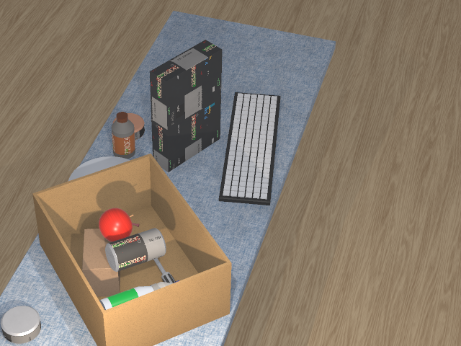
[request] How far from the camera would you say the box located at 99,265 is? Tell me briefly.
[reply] Approximately 2.27 m.
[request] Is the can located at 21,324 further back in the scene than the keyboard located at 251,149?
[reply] Nope
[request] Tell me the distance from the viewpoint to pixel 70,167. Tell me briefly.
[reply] Pixel 70,167 sits about 3.61 m away.
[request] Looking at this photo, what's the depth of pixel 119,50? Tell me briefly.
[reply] 4.14 m, roughly.
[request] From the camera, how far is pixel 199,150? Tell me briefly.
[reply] 2.70 m, roughly.
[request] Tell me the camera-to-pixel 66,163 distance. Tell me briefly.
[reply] 3.63 m or so.
